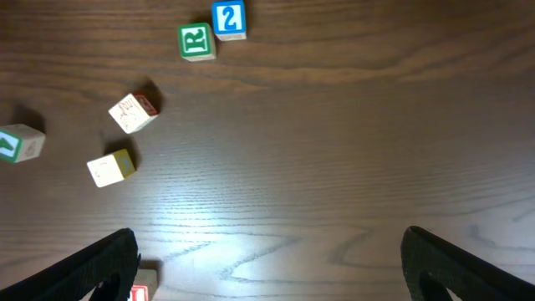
Straight-line range from the fingertips to the block at pixel <21, 138>: 31.2 cm.
